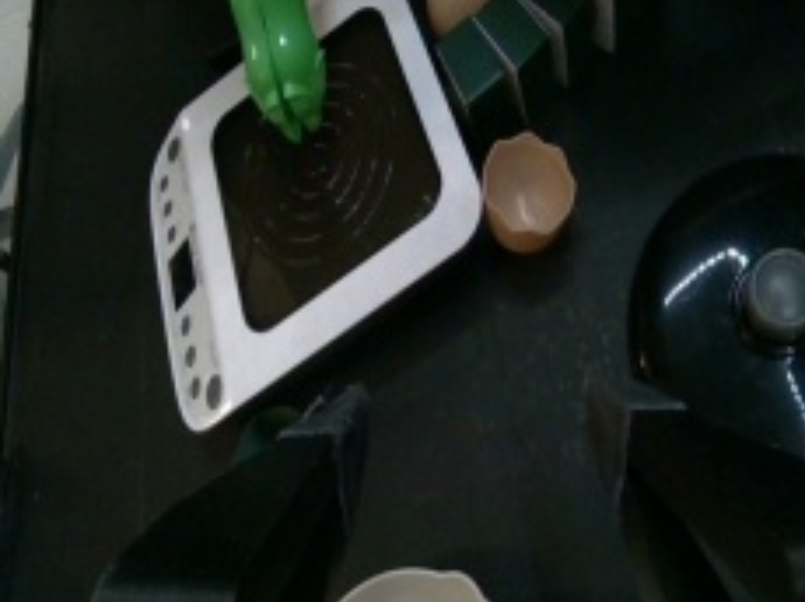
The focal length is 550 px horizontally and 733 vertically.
Query: Judging by the image, how wide do you think the small brown cup @ (x=530, y=190) is?
Result: 0.042 m.
Query: Estimate, in the real 3D scene, the distance from the white kitchen scale @ (x=309, y=180) to the black bench @ (x=530, y=383).
Result: 0.138 m.
Query: Which sits in front relative to the camera, the black pot lid @ (x=782, y=306) or the small brown cup @ (x=530, y=190)?
Result: The black pot lid.
Query: Estimate the camera's range to the white kitchen scale @ (x=309, y=180).
Result: 0.287 m.
